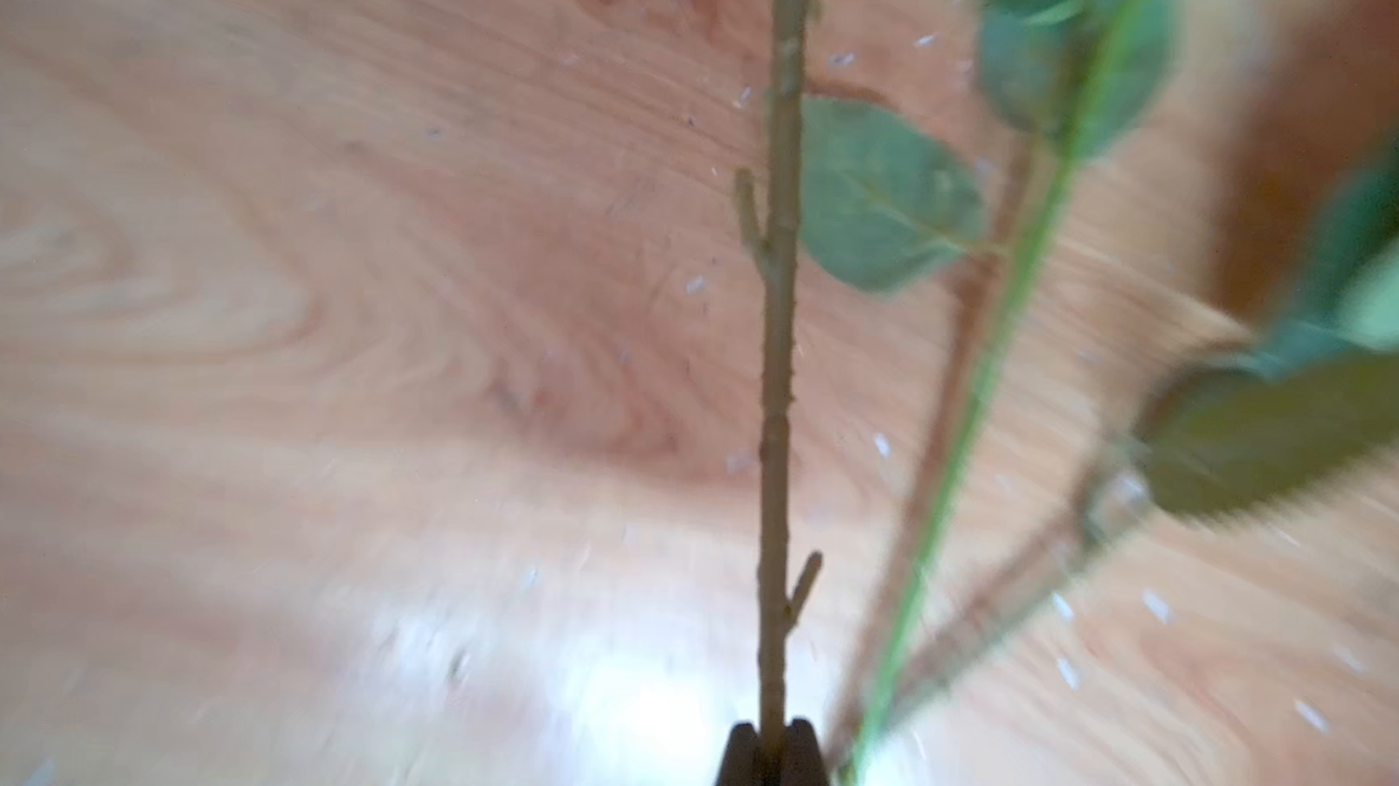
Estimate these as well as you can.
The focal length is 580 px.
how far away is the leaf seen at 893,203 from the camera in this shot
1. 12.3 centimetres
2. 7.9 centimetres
1
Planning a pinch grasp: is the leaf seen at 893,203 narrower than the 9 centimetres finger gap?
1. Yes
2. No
1
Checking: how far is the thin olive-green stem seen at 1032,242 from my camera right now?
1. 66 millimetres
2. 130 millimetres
2
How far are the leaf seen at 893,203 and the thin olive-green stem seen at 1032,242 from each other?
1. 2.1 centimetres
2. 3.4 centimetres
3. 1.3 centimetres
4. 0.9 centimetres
2
